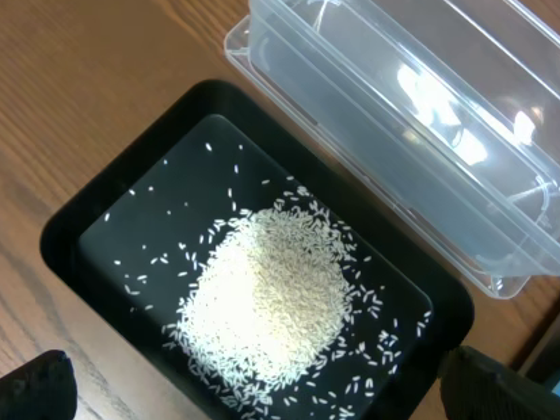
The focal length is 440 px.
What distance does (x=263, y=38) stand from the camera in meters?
0.348

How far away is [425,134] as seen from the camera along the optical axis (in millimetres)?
284

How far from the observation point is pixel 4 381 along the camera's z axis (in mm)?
76

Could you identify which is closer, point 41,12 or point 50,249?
point 50,249

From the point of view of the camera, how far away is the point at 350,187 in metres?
0.356

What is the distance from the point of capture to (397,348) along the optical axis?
0.348 metres

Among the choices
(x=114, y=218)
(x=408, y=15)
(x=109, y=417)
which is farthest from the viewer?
(x=408, y=15)

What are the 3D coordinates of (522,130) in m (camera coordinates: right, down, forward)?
(0.211, -0.069, 0.394)

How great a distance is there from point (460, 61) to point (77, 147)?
1.081 feet

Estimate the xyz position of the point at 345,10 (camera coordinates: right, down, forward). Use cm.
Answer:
(6.0, -18.6, 41.5)

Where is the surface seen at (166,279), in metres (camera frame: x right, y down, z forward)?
(-0.086, 0.053, 0.328)

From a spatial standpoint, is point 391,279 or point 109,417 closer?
point 109,417

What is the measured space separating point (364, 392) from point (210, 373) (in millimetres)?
117

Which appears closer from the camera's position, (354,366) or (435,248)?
(354,366)

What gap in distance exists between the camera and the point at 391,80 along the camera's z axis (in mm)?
406

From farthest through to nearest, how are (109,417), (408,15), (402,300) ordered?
(408,15) → (402,300) → (109,417)

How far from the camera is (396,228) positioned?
35.2 cm

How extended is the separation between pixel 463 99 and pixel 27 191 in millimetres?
378

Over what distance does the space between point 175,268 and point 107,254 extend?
2.06 inches

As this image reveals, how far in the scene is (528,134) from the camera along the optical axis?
15.41 inches

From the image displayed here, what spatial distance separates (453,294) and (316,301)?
105mm

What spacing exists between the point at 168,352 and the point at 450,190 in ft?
0.757

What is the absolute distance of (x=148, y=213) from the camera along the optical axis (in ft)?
1.110
